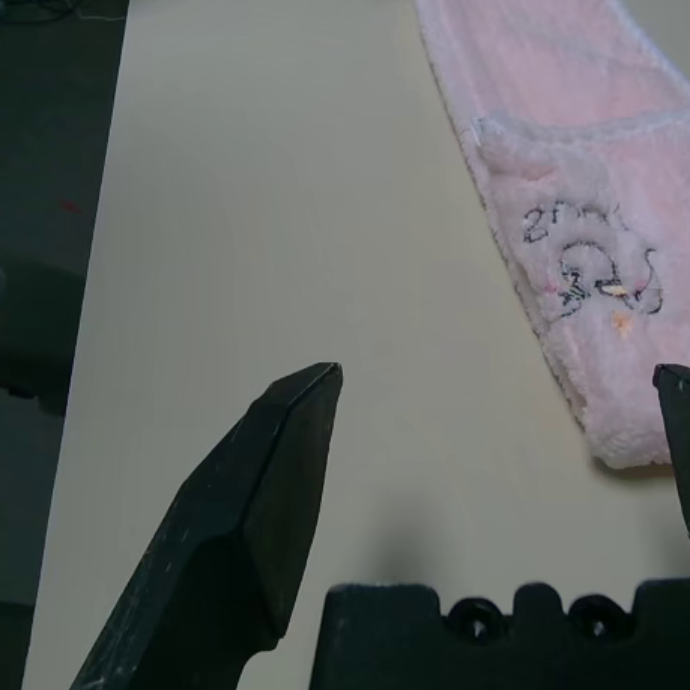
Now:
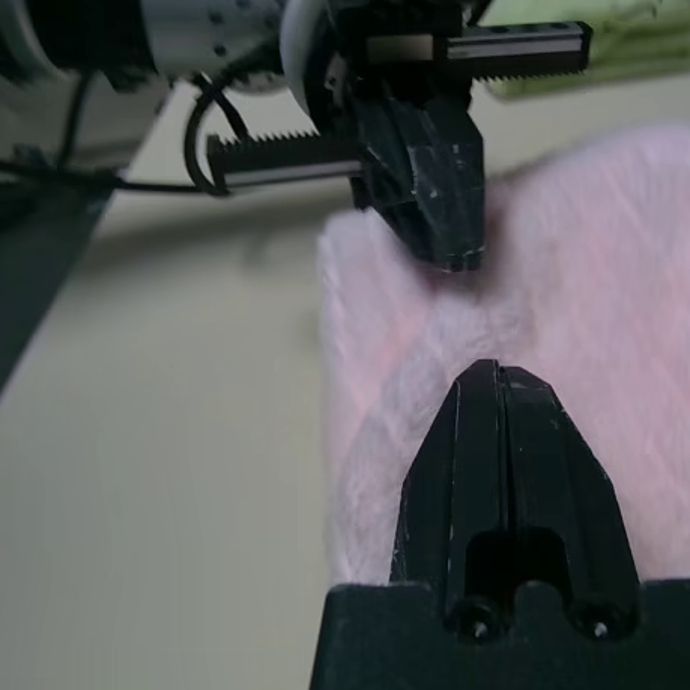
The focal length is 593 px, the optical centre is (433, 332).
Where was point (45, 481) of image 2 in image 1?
[177, 160]
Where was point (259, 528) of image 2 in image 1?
[343, 188]
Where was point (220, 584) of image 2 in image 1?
[325, 214]
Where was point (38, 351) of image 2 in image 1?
[126, 79]
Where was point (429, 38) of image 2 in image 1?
out of view
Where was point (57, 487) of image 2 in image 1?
[187, 164]
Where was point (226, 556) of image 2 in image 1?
[325, 202]
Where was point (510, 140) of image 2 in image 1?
out of view
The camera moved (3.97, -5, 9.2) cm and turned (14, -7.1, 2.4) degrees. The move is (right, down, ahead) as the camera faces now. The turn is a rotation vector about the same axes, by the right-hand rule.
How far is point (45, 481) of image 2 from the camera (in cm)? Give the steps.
Same point in image 1: (177, 160)
Lens distortion: small
With the camera's turn undone = (177, 160) rotated by (-14, 7.1, -2.4) degrees = (264, 322)
Parallax in x = 264 - 45 = 219 px
Pixels from centre = 264 - 433 = -169 px
Depth = (focal length × move right - pixels from centre × move ahead) / parallax = (593 × 3.97 - (-169) × 9.2) / 219 = (2354.21 - (-1554.8)) / 219 = 3909.01 / 219 = 17.8 cm
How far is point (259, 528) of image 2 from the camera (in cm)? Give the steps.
Same point in image 1: (343, 188)
Lens distortion: small
With the camera's turn undone = (343, 188) rotated by (-14, 7.1, -2.4) degrees = (416, 339)
Parallax in y = 339 - 528 = -189 px
Pixels from centre = 339 - 332 = 7 px
Depth = (focal length × move down - pixels from centre × move ahead) / parallax = (593 × (-5) - 7 × 9.2) / (-189) = (-2965 - 64.4) / (-189) = -3029.4 / (-189) = 16.0 cm
